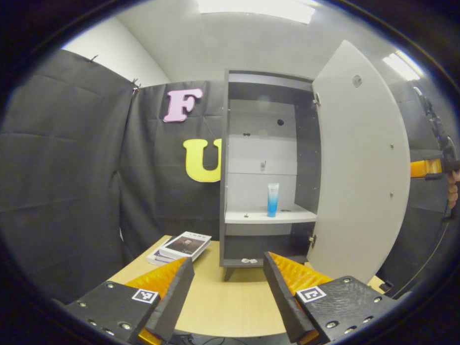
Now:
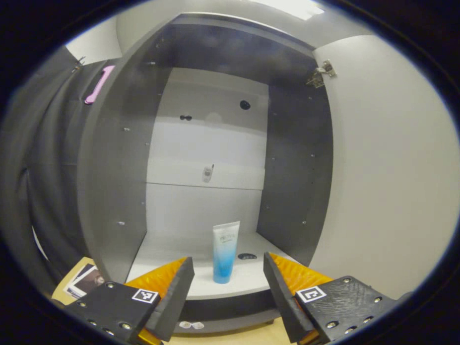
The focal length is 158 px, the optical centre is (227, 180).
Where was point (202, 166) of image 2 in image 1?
[259, 162]
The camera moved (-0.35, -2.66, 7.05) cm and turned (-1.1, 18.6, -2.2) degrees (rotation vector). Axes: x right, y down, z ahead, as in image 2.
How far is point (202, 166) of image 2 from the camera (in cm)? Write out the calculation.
Match in image 1: (259, 162)
Lens distortion: small
Without the rotation = (259, 162) rotated by (1.1, -18.6, 2.2) degrees = (208, 159)
Shift in y = 159 - 166 = -7 px, too small to triangulate
Depth ~ 35.7 cm
